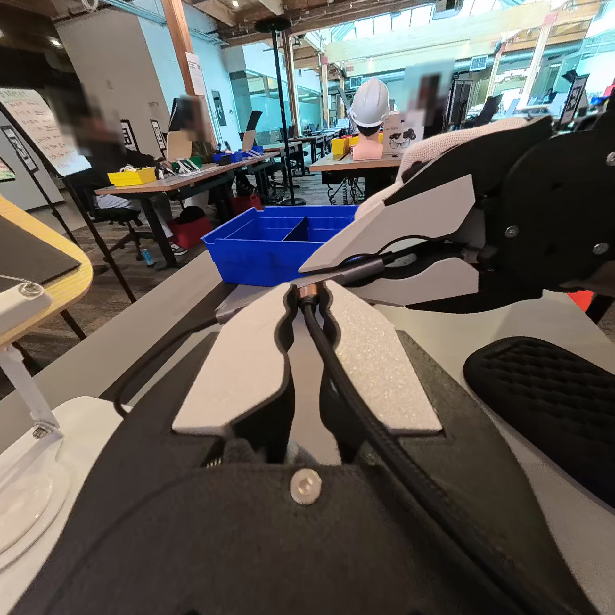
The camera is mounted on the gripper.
Query: Can you see whether the easel board at (43, 129) or the pale table at (432, 326) is farther from the camera?
Result: easel board
Query: Give the depth of the blue divided bin at (259, 253) relative to the camera. [cm] Just the number.
Result: 46.3
Query: For this image, is the camera closer to pixel (297, 413) or not, when compared with the white hard hat at (370, 101)? Yes or no?
Result: Yes.
